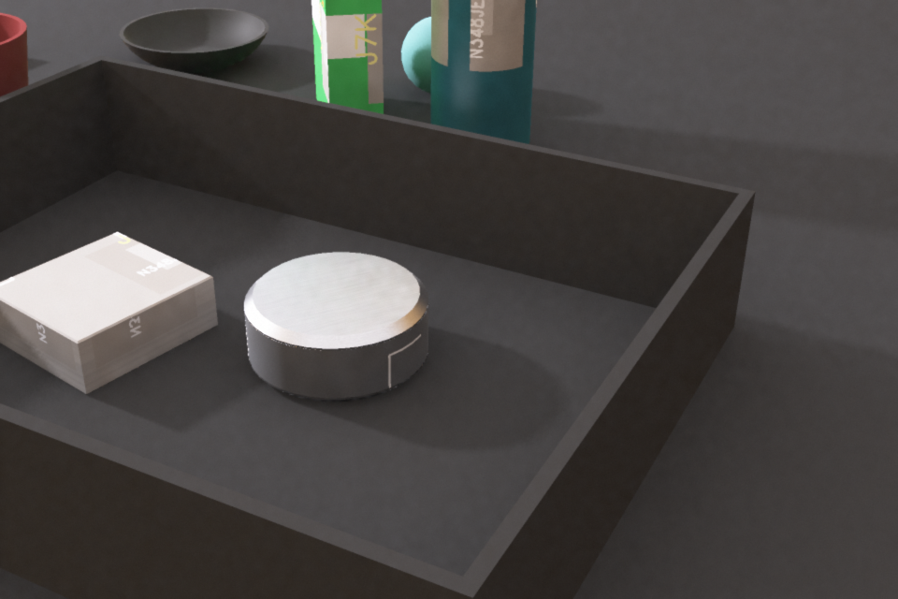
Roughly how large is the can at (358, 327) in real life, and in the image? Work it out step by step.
True span ≈ 8.1 cm
Opposite edges: (246, 327), (427, 327)
Span in pixels = 427 − 246 = 181 px
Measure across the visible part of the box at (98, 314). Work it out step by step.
True span ≈ 9.4 cm
Opposite edges: (14, 350), (200, 271)
Span in pixels = √((200 − 14)² + (350 − 271)²) = 202 px
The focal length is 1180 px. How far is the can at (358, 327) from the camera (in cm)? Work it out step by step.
Distance = focal length × true span ÷ span in pixels = 1180 × 8.1 ÷ 181 = 52.8 cm
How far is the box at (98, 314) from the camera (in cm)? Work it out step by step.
Distance = focal length × true span ÷ span in pixels = 1180 × 9.4 ÷ 202 = 54.9 cm
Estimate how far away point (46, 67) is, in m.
0.91
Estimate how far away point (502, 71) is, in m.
0.73
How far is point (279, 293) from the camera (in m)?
0.54
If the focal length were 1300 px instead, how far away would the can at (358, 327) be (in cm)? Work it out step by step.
Distance = focal length × true span ÷ span in pixels = 1300 × 8.1 ÷ 181 = 58.2 cm
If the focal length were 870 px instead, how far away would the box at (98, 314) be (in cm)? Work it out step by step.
Distance = focal length × true span ÷ span in pixels = 870 × 9.4 ÷ 202 = 40.5 cm
